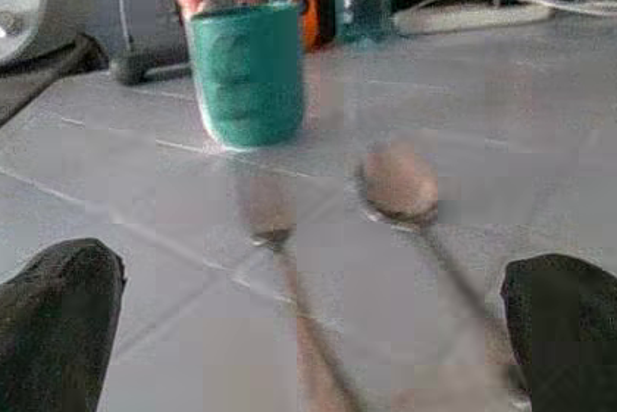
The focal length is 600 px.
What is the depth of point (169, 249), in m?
0.30
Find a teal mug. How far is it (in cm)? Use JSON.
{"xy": [244, 47], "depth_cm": 37.7}
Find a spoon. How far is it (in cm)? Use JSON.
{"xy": [398, 187], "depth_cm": 30.6}
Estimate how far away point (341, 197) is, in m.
0.33
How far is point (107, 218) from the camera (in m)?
0.35
